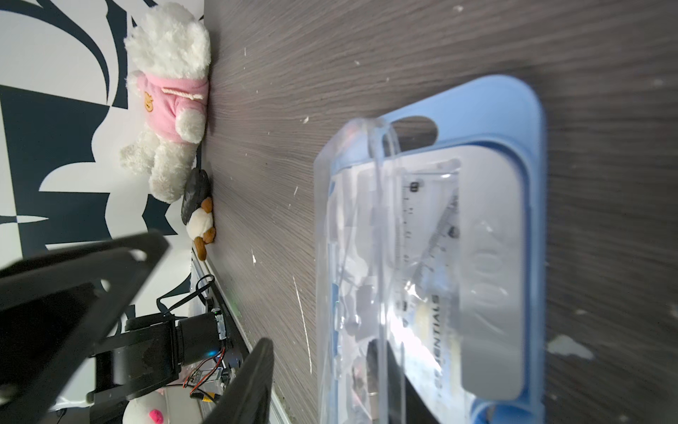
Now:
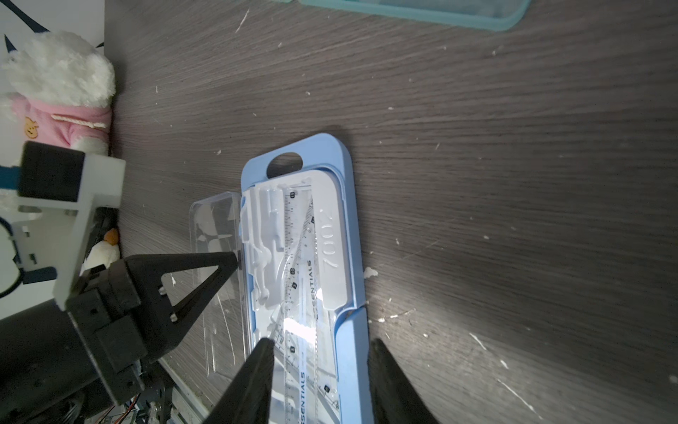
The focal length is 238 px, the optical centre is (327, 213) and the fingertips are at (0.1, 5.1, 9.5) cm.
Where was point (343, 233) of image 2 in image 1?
[523, 270]
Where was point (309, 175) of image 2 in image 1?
[455, 155]
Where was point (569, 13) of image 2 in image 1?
out of view
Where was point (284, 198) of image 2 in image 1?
[401, 190]
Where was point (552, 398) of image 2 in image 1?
out of view
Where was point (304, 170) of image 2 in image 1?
[444, 145]
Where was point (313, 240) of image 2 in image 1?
[448, 265]
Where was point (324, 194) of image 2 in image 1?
[489, 195]
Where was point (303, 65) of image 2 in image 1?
out of view
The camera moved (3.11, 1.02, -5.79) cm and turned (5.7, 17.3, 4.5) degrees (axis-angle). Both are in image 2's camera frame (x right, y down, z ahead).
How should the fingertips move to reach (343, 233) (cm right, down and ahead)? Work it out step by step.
Match in image 1: (523, 270)
Lens distortion: small
Without the rotation = (523, 270) rotated by (-5.7, -17.3, -4.5) degrees = (431, 273)
Shift in x = 431 - 343 = 88 px
Pixels from centre = 431 - 327 = 104 px
Depth = (focal length × move right - pixels from centre × move ahead) / shift = (238 × 3.11 - 104 × (-5.79)) / 88 = (740.18 - (-602.16)) / 88 = 1342.34 / 88 = 15.3 cm
Right of the camera = (x - centre x) × depth / focal length = (343 - 327) × 15.3 / 238 = 1.0 cm
Down from the camera = (y - centre y) × depth / focal length = (233 - 213) × 15.3 / 238 = 1.3 cm
Offset = (right, down, depth) - fingertips = (1.0, 1.3, 15.3) - (0.1, 5.1, 9.5) = (0.9, -3.8, 5.8) cm
Between the fingers? no
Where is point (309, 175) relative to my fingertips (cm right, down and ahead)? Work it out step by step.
Match in image 1: (455, 155)
Lens distortion: small
Without the rotation = (455, 155) rotated by (-5.7, -17.3, -4.5) degrees = (368, 178)
Shift in x = 368 - 309 = 59 px
Pixels from centre = 368 - 327 = 41 px
Depth = (focal length × move right - pixels from centre × move ahead) / shift = (238 × 3.11 - 41 × (-5.79)) / 59 = (740.18 - (-237.39)) / 59 = 977.57 / 59 = 16.6 cm
Right of the camera ≈ -1.3 cm
Down from the camera ≈ -2.5 cm
Offset = (right, down, depth) - fingertips = (-1.3, -2.5, 16.6) - (0.1, 5.1, 9.5) = (-1.4, -7.6, 7.1) cm
Between the fingers? no
